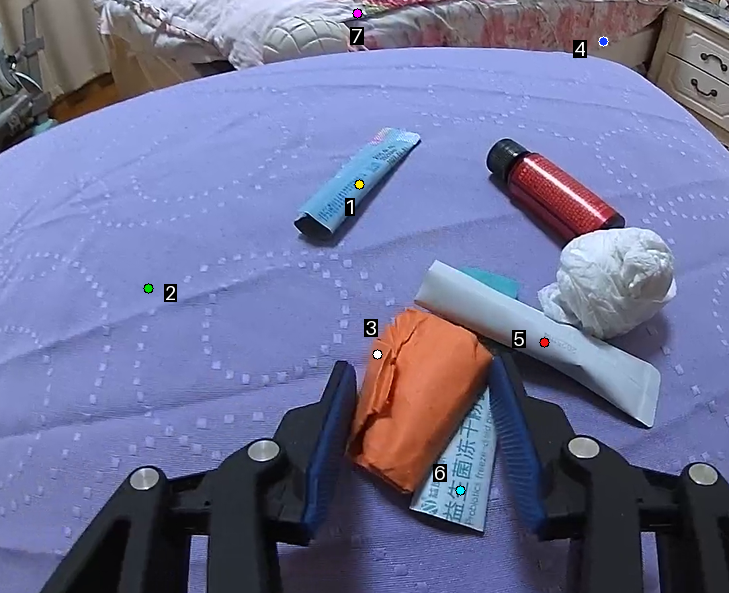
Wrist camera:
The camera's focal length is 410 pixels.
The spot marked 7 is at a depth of 412 millimetres.
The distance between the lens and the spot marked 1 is 177 millimetres.
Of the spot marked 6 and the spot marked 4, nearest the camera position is the spot marked 6.
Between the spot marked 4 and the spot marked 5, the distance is 1137 millimetres.
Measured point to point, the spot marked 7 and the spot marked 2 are 425 millimetres apart.
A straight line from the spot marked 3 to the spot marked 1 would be 88 millimetres long.
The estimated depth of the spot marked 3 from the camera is 119 millimetres.
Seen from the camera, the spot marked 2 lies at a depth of 162 millimetres.
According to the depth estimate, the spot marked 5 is 117 millimetres from the camera.
